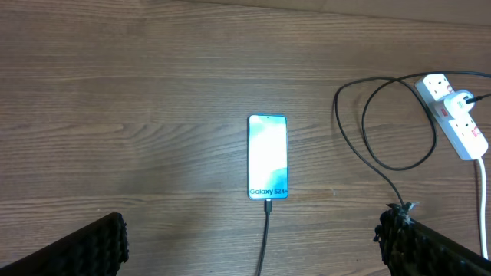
1. Determine the physical width of the phone.
0.075 meters
2. Report the longest visible dimension of the phone.
0.157 meters
